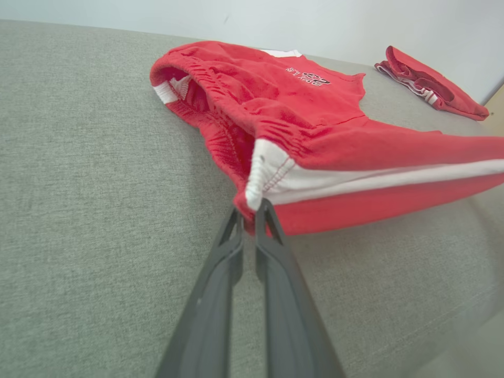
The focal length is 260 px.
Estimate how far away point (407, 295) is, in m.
0.190
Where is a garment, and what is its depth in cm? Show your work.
Position in the image: (410, 72)
Opposite edges: (386, 56), (481, 120)
Size in pixels = √((481 − 386)² + (120 − 56)²) = 115 px
Physical size ≈ 23.2 cm
Depth = focal length × physical size / size in pixels = 260 × 23.2 / 115 = 52.5 cm
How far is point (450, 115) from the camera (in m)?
0.451
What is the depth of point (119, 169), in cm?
17.9
